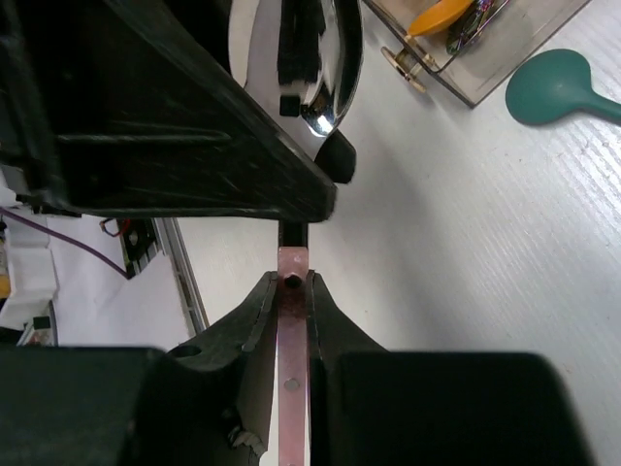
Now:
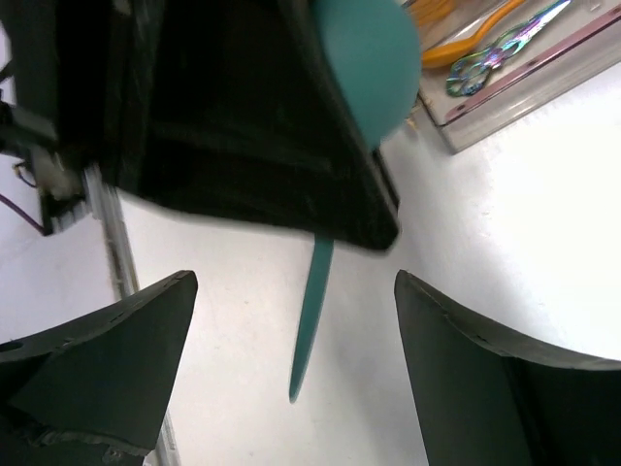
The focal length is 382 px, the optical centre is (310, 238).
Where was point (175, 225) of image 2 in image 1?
[228, 245]
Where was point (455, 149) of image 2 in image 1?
[473, 103]
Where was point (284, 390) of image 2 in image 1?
hidden
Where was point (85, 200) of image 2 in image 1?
[156, 240]
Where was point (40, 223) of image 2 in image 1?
[124, 269]
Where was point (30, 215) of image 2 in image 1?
[117, 263]
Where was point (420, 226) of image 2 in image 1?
[452, 190]
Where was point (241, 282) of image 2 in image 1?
hidden
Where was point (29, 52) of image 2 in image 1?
moved
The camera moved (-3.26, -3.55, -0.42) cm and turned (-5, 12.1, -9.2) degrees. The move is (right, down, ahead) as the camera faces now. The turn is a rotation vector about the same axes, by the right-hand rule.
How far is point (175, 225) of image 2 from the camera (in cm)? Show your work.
Match in image 1: (228, 245)
Lens distortion: small
Without the rotation = (228, 245) rotated by (5, -12.1, 9.2) degrees = (141, 190)
Parallax in y = 190 − 225 = -35 px
Pixels from centre = 190 − 238 = -48 px
Depth = (focal length × move down − pixels from centre × move ahead) ÷ parallax = (382 × (-3.55) − (-48) × (-0.42)) ÷ (-35) = (-1356.1 − 20.16) ÷ (-35) = -1376.26 ÷ (-35) = 39.3 cm
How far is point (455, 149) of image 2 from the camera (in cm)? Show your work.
Match in image 1: (473, 103)
Lens distortion: small
Without the rotation = (473, 103) rotated by (5, -12.1, 9.2) degrees = (409, 96)
Parallax in y = 96 − 149 = -53 px
Pixels from centre = 96 − 238 = -142 px
Depth = (focal length × move down − pixels from centre × move ahead) ÷ parallax = (382 × (-3.55) − (-142) × (-0.42)) ÷ (-53) = (-1356.1 − 59.64) ÷ (-53) = -1415.74 ÷ (-53) = 26.7 cm
